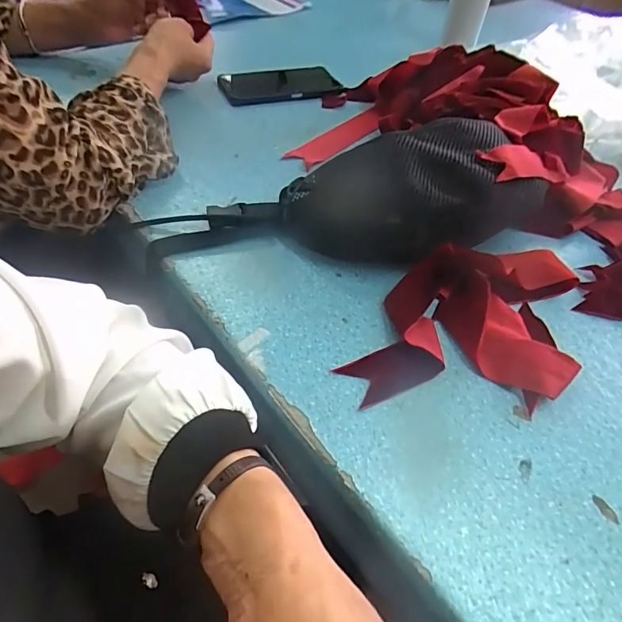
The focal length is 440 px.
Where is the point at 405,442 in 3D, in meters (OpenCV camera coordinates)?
(0.064, 0.090, 0.302)

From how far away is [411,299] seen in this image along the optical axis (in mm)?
367

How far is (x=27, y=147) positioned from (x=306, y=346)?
26.0cm

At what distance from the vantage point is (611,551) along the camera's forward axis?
26.9cm

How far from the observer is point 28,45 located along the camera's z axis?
1.992 ft

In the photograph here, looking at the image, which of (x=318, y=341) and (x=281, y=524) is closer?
(x=281, y=524)

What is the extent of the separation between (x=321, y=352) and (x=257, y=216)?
0.16 meters

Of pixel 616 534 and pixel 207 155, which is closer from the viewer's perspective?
pixel 616 534

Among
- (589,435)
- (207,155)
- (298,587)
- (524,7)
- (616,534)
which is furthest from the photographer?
(524,7)

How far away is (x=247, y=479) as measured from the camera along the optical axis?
0.636 ft

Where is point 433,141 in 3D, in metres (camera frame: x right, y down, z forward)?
(0.111, -0.153, 0.398)

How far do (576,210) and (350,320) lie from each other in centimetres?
28.3

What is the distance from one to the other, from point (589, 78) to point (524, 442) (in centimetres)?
65.4

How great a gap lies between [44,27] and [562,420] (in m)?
0.77

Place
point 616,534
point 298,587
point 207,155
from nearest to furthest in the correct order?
point 298,587 < point 616,534 < point 207,155

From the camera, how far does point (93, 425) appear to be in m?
0.24

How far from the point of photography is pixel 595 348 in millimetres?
372

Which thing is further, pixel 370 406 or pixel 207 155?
pixel 207 155

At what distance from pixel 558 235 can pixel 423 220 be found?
191 mm

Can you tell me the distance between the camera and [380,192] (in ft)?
1.28

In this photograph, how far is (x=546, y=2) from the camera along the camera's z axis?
1070 mm

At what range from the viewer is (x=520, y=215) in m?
0.40

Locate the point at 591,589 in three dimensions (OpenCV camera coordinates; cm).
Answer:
(16.2, 16.0, 25.4)
